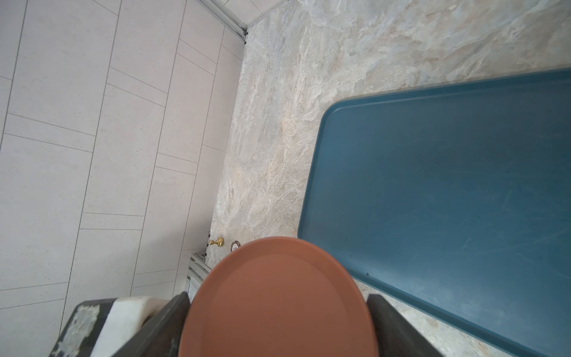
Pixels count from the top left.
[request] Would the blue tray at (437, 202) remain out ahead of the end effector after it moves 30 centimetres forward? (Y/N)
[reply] N
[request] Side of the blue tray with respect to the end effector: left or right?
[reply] right
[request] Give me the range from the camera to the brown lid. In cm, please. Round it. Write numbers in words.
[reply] eight centimetres
